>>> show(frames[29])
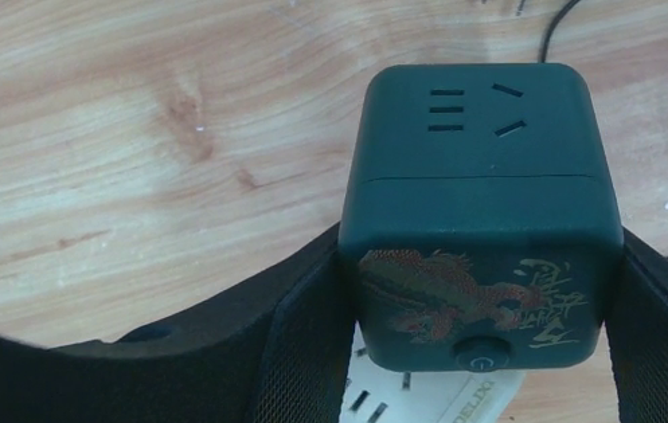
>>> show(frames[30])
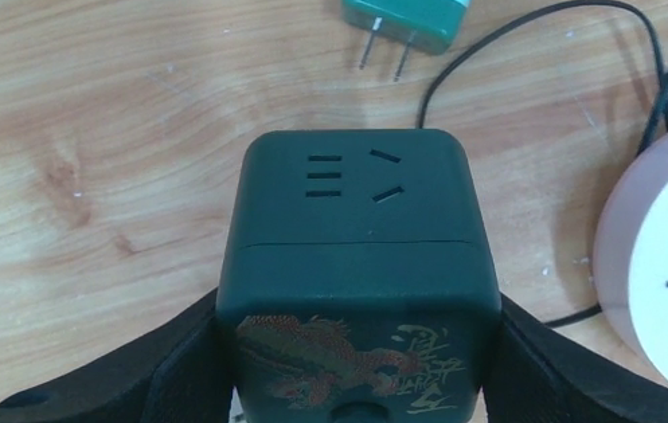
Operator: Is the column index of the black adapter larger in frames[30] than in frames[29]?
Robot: no
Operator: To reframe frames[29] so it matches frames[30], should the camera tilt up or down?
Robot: up
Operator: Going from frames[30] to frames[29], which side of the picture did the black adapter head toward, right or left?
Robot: right
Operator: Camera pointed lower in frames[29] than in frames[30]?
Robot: yes
